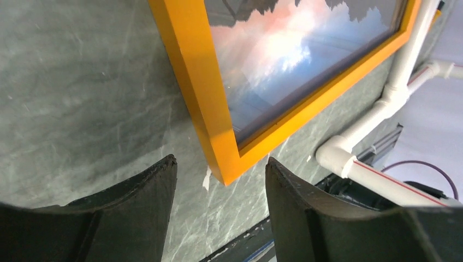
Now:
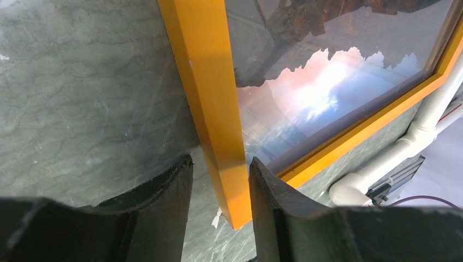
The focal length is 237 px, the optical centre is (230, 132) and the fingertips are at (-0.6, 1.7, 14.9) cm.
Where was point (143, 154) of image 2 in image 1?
[123, 98]
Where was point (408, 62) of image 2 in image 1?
[373, 16]
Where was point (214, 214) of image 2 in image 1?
[204, 174]
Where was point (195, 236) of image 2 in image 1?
[187, 199]
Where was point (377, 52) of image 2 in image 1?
[341, 2]
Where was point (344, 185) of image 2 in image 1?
[329, 146]
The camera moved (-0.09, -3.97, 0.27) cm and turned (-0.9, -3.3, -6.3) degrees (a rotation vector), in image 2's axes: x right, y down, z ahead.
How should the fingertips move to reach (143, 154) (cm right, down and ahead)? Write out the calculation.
Match in image 1: (123, 98)
Lens distortion: small
Without the rotation = (123, 98) rotated by (0.9, 3.3, 6.3) degrees = (143, 84)
Parallax in y = 84 - 154 = -70 px
Pixels from centre = 84 - 132 = -48 px
Depth = (focal length × move down - pixels from centre × move ahead) / parallax = (237 × (-3.97) - (-48) × 0.27) / (-70) = (-940.89 - (-12.96)) / (-70) = -927.93 / (-70) = 13.3 cm
Right of the camera = (x - centre x) × depth / focal length = (143 - 230) × 13.3 / 237 = -4.9 cm
Down from the camera = (y - centre y) × depth / focal length = (154 - 132) × 13.3 / 237 = 1.2 cm
Offset = (right, down, depth) - fingertips = (-4.9, 1.2, 13.3) - (-0.6, 1.7, 14.9) = (-4.3, -0.5, -1.6) cm
Between the fingers? maybe
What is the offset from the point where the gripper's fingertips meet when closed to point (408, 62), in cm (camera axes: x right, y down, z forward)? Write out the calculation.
Match in image 1: (373, 16)
Lens distortion: small
Without the rotation = (373, 16) rotated by (0.9, 3.3, 6.3) degrees = (406, 25)
Parallax in y = 25 - 62 = -37 px
Pixels from centre = 25 - 132 = -107 px
Depth = (focal length × move down - pixels from centre × move ahead) / parallax = (237 × (-3.97) - (-107) × 0.27) / (-37) = (-940.89 - (-28.89)) / (-37) = -912 / (-37) = 24.6 cm
Right of the camera ≈ 18.8 cm
Down from the camera ≈ -7.4 cm
Offset = (right, down, depth) - fingertips = (18.8, -7.4, 24.6) - (-0.6, 1.7, 14.9) = (19.4, -9.1, 9.7) cm
Between the fingers? no
